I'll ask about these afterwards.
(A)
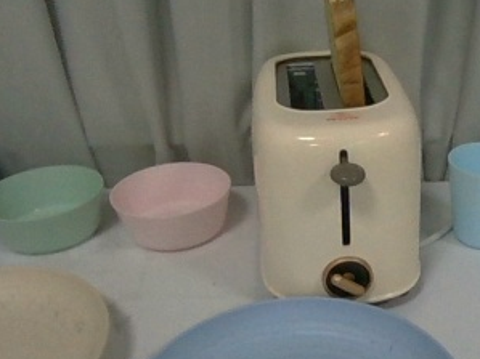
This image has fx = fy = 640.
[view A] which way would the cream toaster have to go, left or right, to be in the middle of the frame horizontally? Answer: Left
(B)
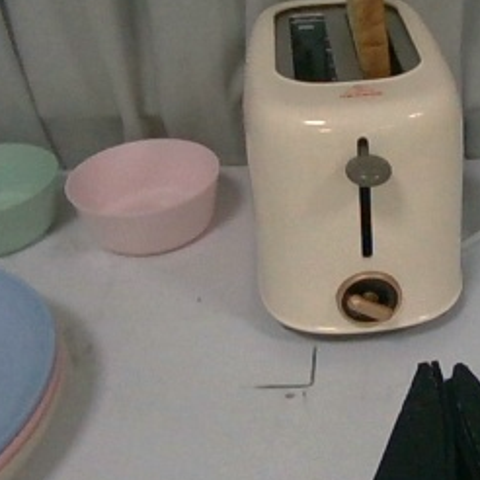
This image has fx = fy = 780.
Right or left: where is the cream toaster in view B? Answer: Right
